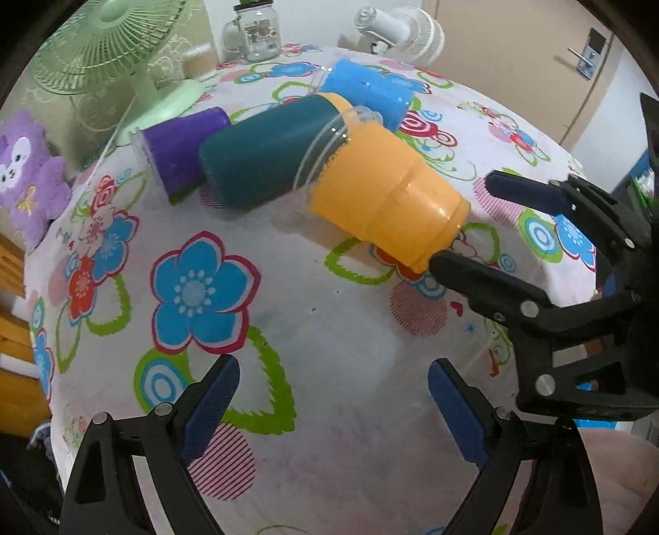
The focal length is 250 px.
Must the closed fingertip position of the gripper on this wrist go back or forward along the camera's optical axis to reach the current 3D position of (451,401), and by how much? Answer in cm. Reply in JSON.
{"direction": "back", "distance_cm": 4.4}

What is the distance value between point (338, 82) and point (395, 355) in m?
0.21

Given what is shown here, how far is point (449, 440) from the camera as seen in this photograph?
115mm

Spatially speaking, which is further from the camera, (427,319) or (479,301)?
(427,319)

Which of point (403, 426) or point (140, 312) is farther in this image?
point (140, 312)

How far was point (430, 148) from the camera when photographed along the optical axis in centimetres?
20.3

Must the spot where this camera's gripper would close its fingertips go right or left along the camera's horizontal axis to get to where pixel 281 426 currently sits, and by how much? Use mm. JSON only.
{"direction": "left", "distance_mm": 27}

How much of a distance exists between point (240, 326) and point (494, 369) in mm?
160

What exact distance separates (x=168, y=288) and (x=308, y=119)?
15.0 cm

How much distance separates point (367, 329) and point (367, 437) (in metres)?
0.06

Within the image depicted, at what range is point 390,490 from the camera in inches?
4.15

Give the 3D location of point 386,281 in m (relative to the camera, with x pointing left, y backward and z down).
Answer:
(-0.034, -0.153, -0.003)

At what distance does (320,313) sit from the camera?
146mm

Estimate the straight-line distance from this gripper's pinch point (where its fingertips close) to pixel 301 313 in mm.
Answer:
30

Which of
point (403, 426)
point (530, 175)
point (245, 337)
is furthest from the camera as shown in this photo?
point (530, 175)

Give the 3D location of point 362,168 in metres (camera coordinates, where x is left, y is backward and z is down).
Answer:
(-0.015, -0.110, -0.056)

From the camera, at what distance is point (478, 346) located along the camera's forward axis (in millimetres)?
136

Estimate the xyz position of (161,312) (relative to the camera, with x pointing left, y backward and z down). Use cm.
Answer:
(11.7, -14.6, 1.7)

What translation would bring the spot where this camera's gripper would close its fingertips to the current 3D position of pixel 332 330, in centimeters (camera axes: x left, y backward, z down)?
(-0.1, -1.1, -1.0)

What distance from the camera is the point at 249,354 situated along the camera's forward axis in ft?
0.45

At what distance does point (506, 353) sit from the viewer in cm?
13.3

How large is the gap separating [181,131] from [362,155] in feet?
0.47

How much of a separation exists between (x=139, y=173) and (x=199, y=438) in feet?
0.95

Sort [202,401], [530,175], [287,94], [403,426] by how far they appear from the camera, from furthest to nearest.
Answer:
[287,94] → [530,175] → [403,426] → [202,401]

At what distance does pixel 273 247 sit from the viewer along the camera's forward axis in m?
0.16

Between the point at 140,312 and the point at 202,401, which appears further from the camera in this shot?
the point at 140,312

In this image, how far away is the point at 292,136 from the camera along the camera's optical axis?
139 mm
